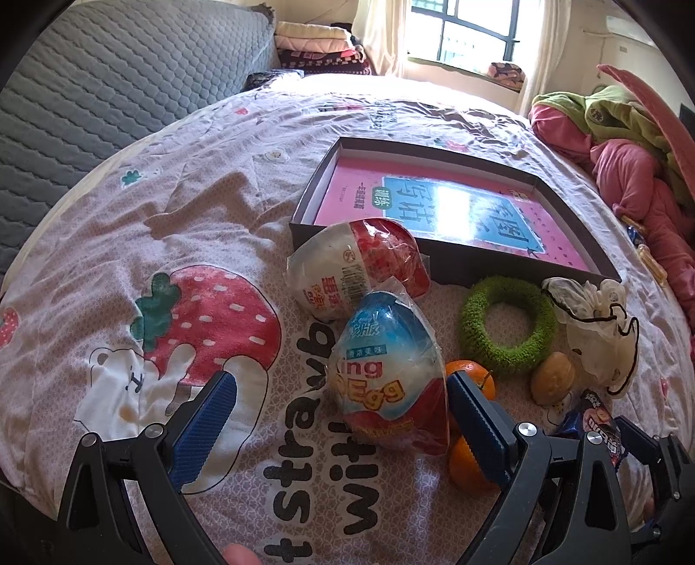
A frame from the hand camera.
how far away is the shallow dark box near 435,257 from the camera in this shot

The shallow dark box near 435,257 appears at a camera distance of 16.5cm.

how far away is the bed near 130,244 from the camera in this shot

The bed near 130,244 appears at a camera distance of 19.0cm.

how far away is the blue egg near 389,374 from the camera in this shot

The blue egg near 389,374 appears at a camera distance of 9.1cm.

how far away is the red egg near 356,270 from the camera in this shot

The red egg near 356,270 appears at a camera distance of 12.5cm.

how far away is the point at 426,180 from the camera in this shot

The point at 426,180 appears at a camera distance of 28.7cm.

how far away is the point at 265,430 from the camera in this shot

The point at 265,430 appears at a camera distance of 11.2cm.

